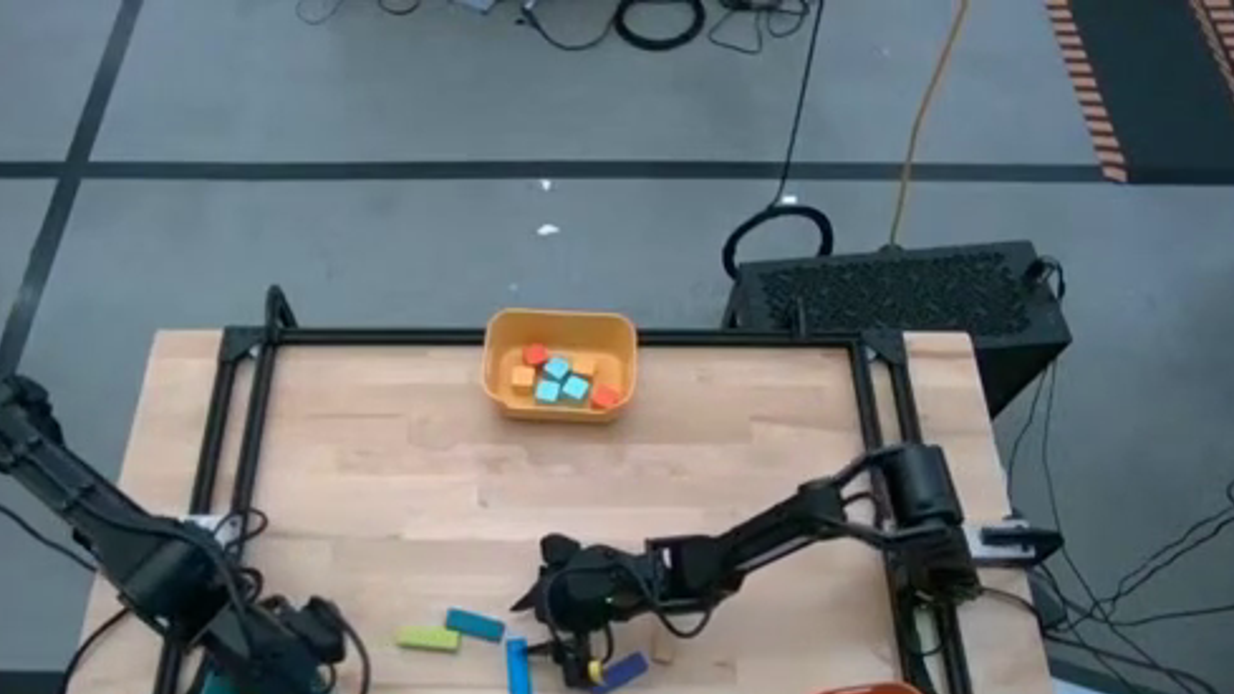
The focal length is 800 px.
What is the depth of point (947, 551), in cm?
83.2
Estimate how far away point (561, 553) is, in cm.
96.1
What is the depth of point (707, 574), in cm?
83.0
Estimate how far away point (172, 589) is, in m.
0.632
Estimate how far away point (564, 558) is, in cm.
95.8
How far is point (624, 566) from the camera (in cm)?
81.8
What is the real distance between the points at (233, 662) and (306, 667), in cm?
5.7
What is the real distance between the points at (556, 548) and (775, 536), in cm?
29.2
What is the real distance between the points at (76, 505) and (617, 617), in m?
0.546
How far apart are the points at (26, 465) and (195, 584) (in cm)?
17.1
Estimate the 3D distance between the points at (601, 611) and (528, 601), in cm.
12.3
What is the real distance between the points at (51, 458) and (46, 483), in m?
0.022
